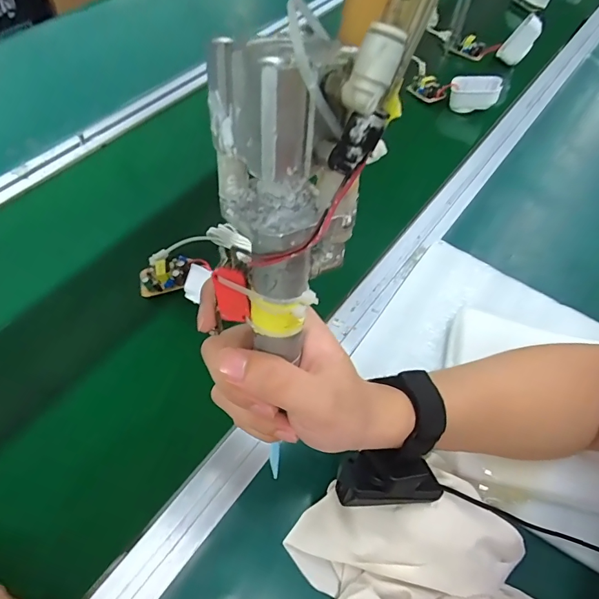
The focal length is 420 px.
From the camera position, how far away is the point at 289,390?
191 mm

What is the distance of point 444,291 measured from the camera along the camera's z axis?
48.2cm

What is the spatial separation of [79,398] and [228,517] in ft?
0.579

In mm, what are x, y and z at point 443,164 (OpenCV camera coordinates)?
(253, -236, 785)

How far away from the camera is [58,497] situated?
1.085 ft

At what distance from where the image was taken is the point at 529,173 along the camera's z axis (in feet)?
2.124

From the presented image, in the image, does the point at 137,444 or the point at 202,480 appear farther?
the point at 137,444

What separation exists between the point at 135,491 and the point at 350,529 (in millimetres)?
192

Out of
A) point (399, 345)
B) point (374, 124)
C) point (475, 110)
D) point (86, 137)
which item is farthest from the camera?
point (475, 110)

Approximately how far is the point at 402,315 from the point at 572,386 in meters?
0.172

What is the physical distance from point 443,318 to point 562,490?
0.188 metres

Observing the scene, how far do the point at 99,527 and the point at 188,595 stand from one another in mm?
97

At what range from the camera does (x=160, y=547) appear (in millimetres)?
312

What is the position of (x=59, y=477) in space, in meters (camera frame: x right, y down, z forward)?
(-0.206, 0.153, 0.340)

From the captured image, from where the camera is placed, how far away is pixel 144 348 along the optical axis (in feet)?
1.339

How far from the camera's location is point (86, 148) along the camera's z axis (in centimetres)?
58.2

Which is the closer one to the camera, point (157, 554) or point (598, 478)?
point (157, 554)

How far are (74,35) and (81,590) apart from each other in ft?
3.493

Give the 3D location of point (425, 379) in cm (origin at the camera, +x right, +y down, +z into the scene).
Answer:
(8.1, 5.4, 27.6)

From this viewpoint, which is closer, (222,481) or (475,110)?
(222,481)

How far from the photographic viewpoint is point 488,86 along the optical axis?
692 millimetres

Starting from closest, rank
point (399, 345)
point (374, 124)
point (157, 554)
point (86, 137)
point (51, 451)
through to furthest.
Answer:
point (374, 124)
point (157, 554)
point (51, 451)
point (399, 345)
point (86, 137)

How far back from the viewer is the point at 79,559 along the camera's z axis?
0.311 m
